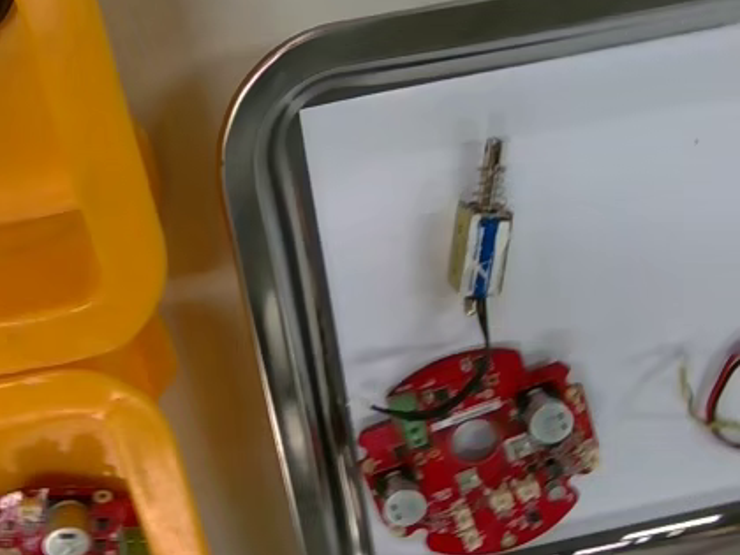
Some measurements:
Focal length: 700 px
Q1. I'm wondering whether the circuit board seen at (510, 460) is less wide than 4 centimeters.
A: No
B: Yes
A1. A: No

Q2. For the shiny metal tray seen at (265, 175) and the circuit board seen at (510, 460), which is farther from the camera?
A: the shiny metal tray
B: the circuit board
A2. B: the circuit board

